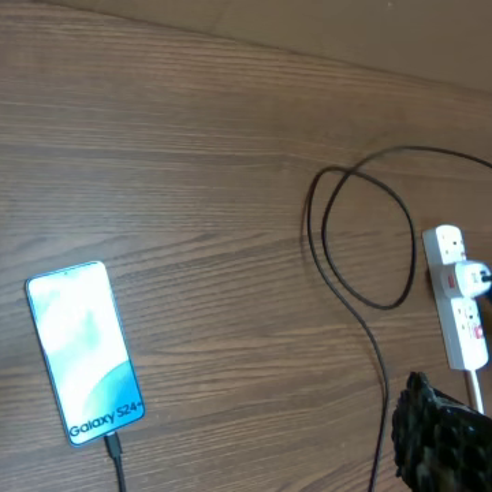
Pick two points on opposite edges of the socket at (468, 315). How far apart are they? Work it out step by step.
True size ~ 20.6 cm
Opposite edges: (450, 226), (479, 368)
Apparent size = sqrt((479 - 450)**2 + (368 - 226)**2) = 145 px
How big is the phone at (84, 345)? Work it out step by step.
True size ~ 15.7 cm
Opposite edges: (62, 269), (109, 432)
Apparent size = sqrt((109 - 62)**2 + (432 - 269)**2) = 170 px
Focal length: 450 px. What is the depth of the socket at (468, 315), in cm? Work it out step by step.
Distance = focal length * true size / apparent size = 450 * 20.6 / 145 = 63.9 cm
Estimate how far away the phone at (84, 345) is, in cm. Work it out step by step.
Distance = focal length * true size / apparent size = 450 * 15.7 / 170 = 41.6 cm
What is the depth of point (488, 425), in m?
0.073
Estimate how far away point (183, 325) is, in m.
0.471
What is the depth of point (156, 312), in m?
0.461
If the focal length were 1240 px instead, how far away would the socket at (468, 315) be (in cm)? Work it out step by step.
Distance = focal length * true size / apparent size = 1240 * 20.6 / 145 = 176.2 cm
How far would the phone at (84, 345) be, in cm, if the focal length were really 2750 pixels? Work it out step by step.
Distance = focal length * true size / apparent size = 2750 * 15.7 / 170 = 254.0 cm
